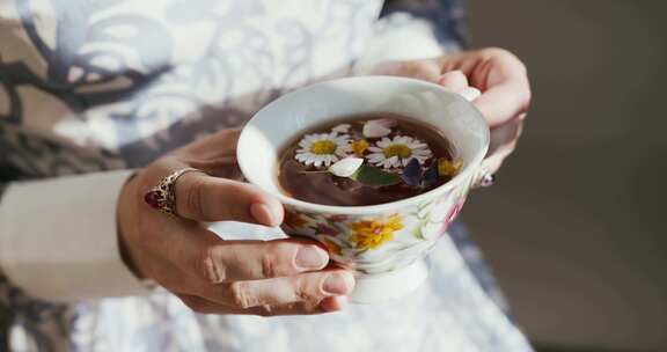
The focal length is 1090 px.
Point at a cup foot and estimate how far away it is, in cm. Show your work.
Position in the image: (389, 284)
Edge pixels: (350, 298), (427, 271)
Apparent size = √((427 − 350)² + (298 − 271)²) = 82 px
Actual size ≈ 3.5 cm
Distance = focal length × actual size ÷ apparent size = 1090 × 3.5 ÷ 82 = 46.5 cm
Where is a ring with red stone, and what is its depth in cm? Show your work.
Position in the image: (166, 192)
Edge pixels: (153, 207), (187, 168)
Apparent size = √((187 − 153)² + (207 − 168)²) = 52 px
Actual size ≈ 2.2 cm
Distance = focal length × actual size ÷ apparent size = 1090 × 2.2 ÷ 52 = 46.1 cm
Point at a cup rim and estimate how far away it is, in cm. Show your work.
Position in the image: (385, 205)
Edge pixels: (241, 168), (486, 147)
Apparent size = √((486 − 241)² + (168 − 147)²) = 246 px
Actual size ≈ 9.0 cm
Distance = focal length × actual size ÷ apparent size = 1090 × 9.0 ÷ 246 = 39.9 cm
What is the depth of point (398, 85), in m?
0.46
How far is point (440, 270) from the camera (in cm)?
59.2
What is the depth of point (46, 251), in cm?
54.6
